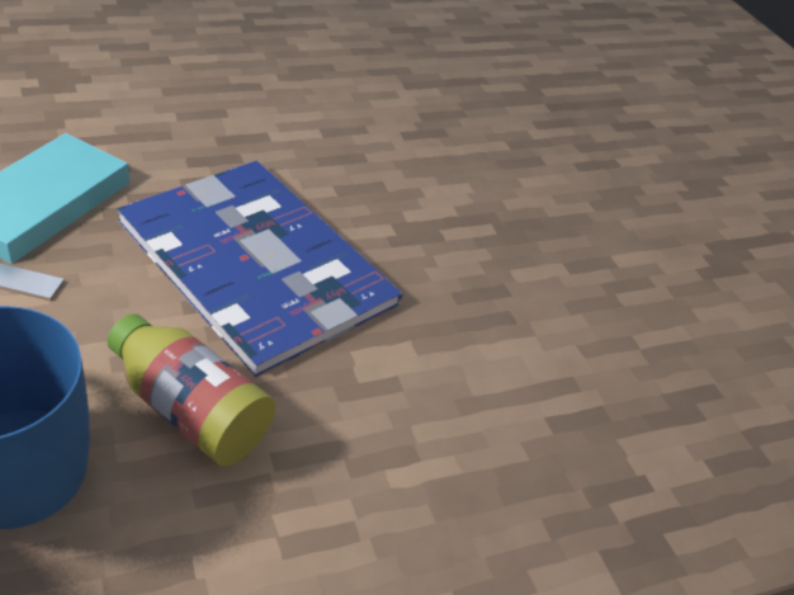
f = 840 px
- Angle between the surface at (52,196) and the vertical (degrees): 90
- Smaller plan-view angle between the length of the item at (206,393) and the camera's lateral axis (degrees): 39
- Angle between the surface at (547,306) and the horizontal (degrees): 0
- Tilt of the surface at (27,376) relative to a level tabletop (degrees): 85
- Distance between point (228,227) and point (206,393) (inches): 8.1
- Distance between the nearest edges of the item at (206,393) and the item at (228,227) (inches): 1.0
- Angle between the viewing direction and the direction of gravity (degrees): 47
